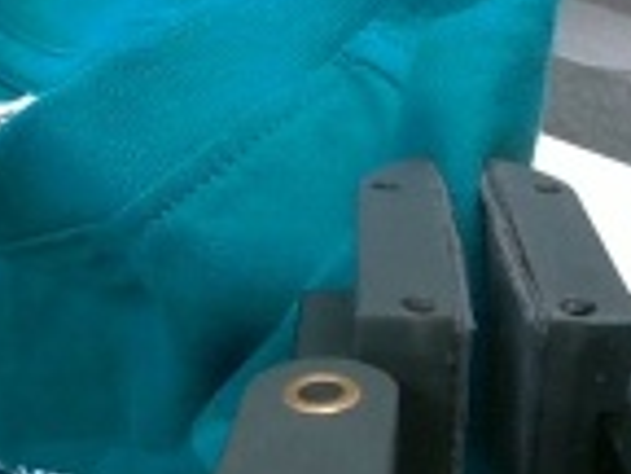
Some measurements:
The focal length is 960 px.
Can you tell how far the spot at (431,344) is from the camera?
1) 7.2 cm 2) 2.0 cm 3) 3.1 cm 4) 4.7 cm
1)
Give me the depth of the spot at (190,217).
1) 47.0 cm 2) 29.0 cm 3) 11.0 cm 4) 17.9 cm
3)
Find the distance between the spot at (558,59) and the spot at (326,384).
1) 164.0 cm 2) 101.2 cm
1)
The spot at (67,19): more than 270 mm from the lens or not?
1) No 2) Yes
1)
